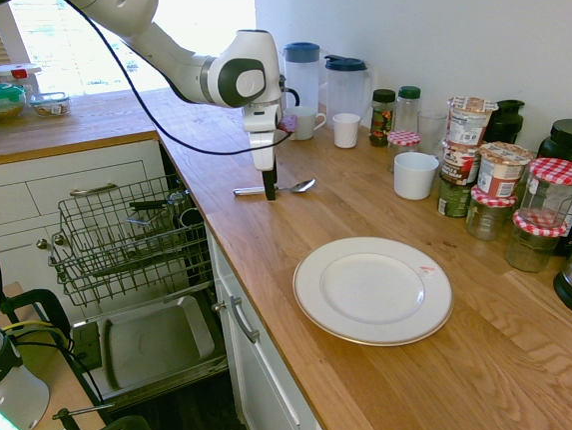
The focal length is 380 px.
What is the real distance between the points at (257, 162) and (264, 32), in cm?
24.2
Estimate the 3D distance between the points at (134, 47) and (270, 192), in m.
0.380
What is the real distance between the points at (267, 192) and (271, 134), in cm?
15.3
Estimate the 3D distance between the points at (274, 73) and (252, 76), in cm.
7.4
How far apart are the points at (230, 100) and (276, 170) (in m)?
0.274
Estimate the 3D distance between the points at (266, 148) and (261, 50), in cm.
18.0
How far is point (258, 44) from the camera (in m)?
0.710
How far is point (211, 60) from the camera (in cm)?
67.9
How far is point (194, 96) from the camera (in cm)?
72.4
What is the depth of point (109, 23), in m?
0.515
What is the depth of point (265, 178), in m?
0.839
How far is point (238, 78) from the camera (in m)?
0.671
